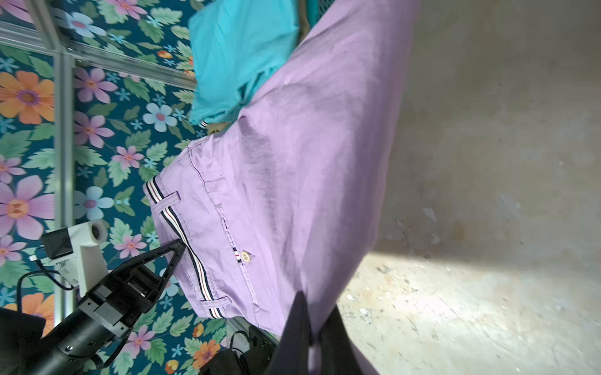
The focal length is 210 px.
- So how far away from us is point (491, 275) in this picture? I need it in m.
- 0.210 m
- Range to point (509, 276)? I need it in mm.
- 200 mm
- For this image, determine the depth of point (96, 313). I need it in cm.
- 24.1 cm
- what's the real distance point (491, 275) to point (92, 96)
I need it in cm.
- 93.2 cm
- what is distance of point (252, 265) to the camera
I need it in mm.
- 260 mm
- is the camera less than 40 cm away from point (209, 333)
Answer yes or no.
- no
